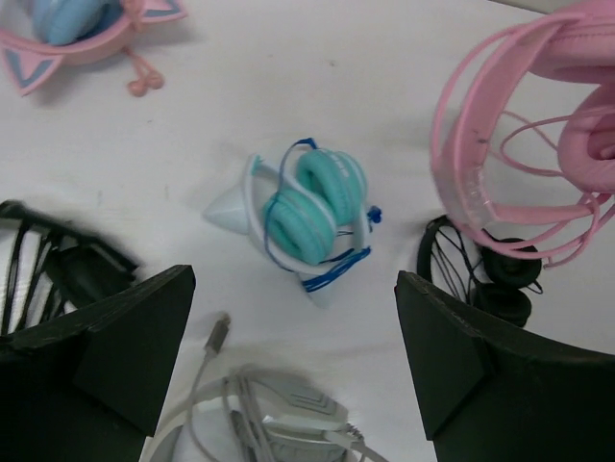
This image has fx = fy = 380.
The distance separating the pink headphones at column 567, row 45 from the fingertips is 10.2 inches.
